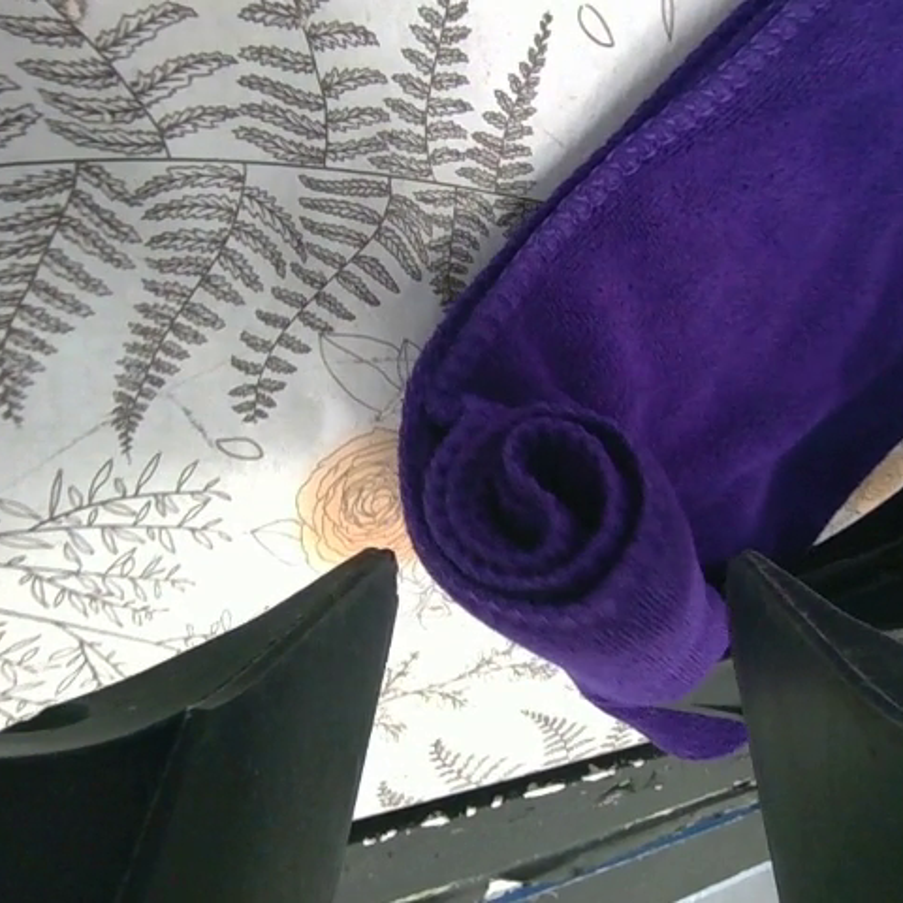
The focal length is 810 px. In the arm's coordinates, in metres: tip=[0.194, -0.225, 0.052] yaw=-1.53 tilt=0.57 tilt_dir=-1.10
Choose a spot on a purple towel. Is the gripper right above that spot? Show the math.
Purple towel: pixel (838, 211)
Where the gripper would land: (539, 540)
Error right in the image ≈ 0.103 m
Error up in the image ≈ 0.035 m
Image right, in the arm's axes = (cos(yaw), sin(yaw)) = (cos(-1.53), sin(-1.53)) = (0.041, -0.999)
Image up, in the arm's axes = (-sin(yaw), cos(yaw)) = (0.999, 0.041)
Move = error right · image right + error up · image up = 0.103 · (0.041, -0.999) + 0.035 · (0.999, 0.041) = (0.039, -0.101) m
Target = tip + move = (0.194, -0.225) + (0.039, -0.101) = (0.233, -0.326) m
Distance to move = √(0.039² + (-0.101)²) = 0.108 m
Lined up (within 0.02 m)? 0.108 ≥ 0.02, so no
